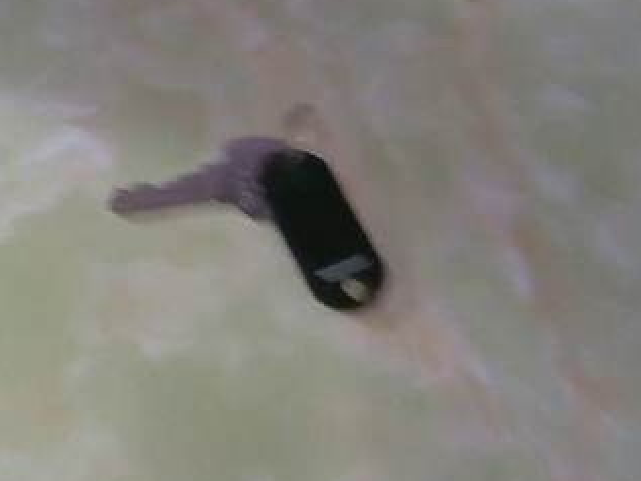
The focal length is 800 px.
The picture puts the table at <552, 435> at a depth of twenty centimetres.
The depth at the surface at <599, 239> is twenty-three centimetres.
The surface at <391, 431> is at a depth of nineteen centimetres.
